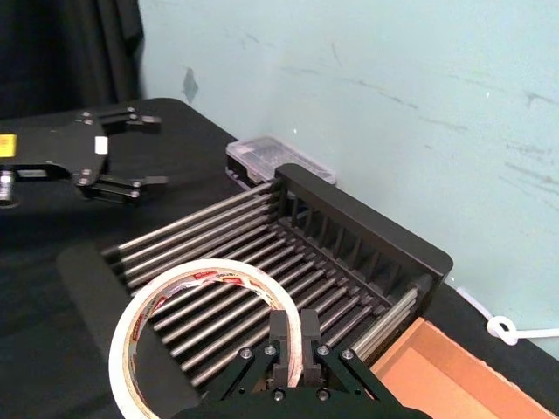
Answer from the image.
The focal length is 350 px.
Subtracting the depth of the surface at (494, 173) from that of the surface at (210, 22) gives 283 millimeters.
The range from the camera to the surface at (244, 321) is 329 millimeters.
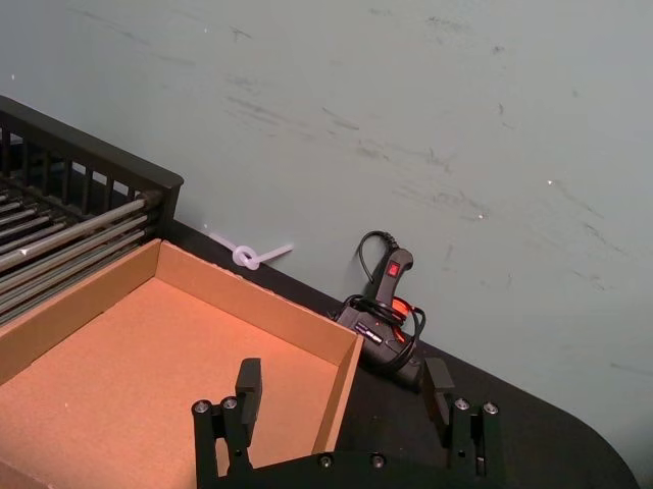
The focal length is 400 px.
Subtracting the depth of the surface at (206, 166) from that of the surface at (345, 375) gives -137 millimeters.
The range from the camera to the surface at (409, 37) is 336 millimeters.
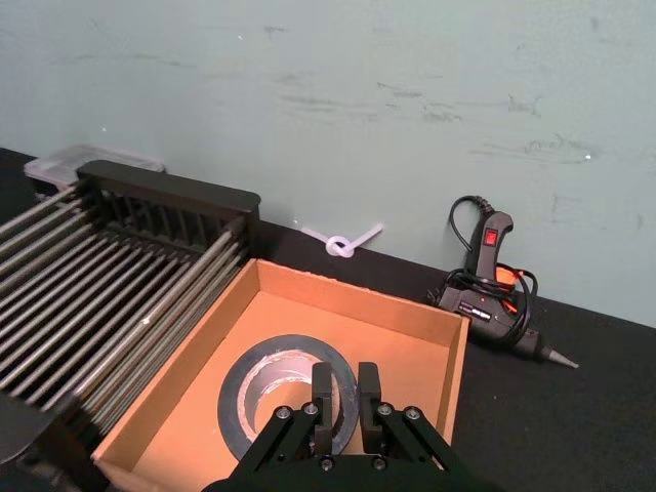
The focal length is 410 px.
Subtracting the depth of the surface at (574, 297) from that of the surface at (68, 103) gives 147 millimeters.
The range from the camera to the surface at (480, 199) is 366 millimeters.
